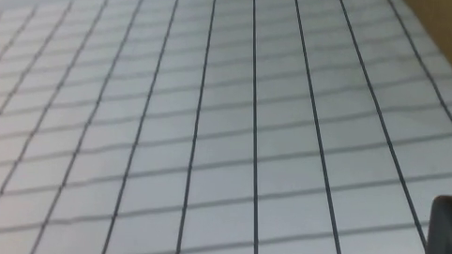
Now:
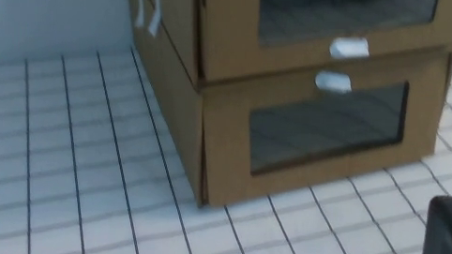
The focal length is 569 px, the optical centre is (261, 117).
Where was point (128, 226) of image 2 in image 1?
[369, 98]
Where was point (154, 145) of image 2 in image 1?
[396, 28]
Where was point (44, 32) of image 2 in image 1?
out of view
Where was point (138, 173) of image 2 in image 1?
[378, 54]
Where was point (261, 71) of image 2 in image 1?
out of view
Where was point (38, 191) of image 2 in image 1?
[266, 70]
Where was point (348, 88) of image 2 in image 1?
out of view
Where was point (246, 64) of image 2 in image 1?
out of view
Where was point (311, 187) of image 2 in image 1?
out of view
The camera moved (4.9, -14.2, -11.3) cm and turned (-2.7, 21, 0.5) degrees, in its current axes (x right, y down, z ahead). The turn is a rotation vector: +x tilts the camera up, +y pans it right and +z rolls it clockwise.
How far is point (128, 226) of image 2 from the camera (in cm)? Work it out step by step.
In image 1: (369, 98)
Lens distortion: small
Without the rotation = (369, 98) rotated by (2.7, -21, -0.5) degrees = (158, 71)
Shift in y = 71 − 226 = -155 px
Pixels from centre = 71 − 117 = -46 px
Depth = (focal length × move down − pixels from centre × move ahead) ÷ shift = (569 × (-14.2) − (-46) × (-11.3)) ÷ (-155) = (-8079.8 − 519.8) ÷ (-155) = -8599.6 ÷ (-155) = 55.5 cm
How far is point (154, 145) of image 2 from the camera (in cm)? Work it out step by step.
In image 1: (396, 28)
Lens distortion: small
Without the rotation = (396, 28) rotated by (2.7, -21, -0.5) degrees = (184, 2)
Shift in y = 2 − 145 = -143 px
Pixels from centre = 2 − 117 = -115 px
Depth = (focal length × move down − pixels from centre × move ahead) ÷ shift = (569 × (-14.2) − (-115) × (-11.3)) ÷ (-143) = (-8079.8 − 1299.5) ÷ (-143) = -9379.3 ÷ (-143) = 65.6 cm
